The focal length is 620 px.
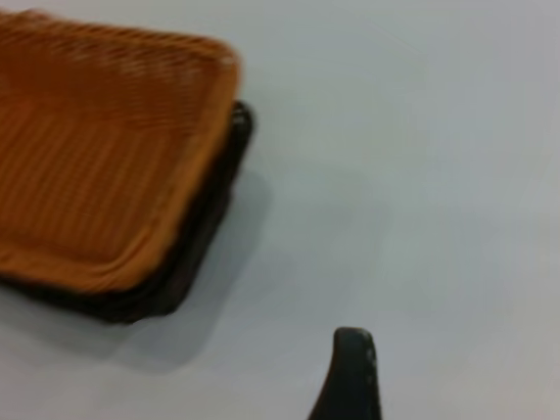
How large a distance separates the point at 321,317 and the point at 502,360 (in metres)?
0.140

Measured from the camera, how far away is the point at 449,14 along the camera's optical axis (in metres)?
0.670

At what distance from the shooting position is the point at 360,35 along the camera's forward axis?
661mm

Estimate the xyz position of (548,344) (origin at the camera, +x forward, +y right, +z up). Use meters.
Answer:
(0.474, 0.204, -0.103)

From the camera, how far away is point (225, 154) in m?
0.460

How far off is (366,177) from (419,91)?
11.7 cm

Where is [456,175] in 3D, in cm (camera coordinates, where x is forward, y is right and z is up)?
(56.1, 16.0, 3.2)

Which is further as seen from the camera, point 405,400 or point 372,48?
point 372,48

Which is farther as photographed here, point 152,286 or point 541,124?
point 541,124

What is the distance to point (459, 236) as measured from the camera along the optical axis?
528 millimetres

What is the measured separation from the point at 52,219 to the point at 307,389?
0.241m

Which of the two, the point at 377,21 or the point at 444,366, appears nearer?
the point at 444,366

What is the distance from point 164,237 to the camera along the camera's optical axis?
1.286 feet

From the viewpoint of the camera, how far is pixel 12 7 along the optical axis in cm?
72.5

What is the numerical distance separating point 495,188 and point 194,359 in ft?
0.975

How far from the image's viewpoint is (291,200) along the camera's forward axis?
1.836 ft

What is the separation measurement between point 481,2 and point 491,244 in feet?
0.989

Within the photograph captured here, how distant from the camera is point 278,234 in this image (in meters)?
0.543

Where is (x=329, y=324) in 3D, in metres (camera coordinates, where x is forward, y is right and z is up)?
(0.497, 0.040, -0.091)

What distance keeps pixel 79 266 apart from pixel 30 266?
0.111 ft

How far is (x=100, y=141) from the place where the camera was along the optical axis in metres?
0.538
